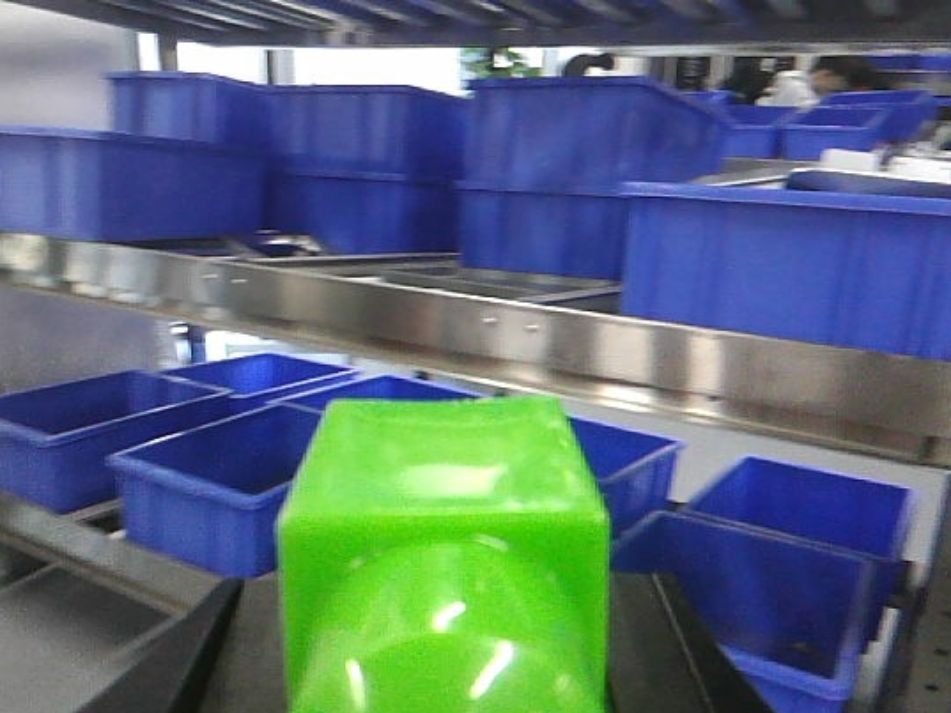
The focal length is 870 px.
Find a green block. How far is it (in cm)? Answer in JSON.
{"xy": [443, 529], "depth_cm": 9.0}
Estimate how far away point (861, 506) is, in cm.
177.0
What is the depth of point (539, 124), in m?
1.459
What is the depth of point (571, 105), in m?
1.423
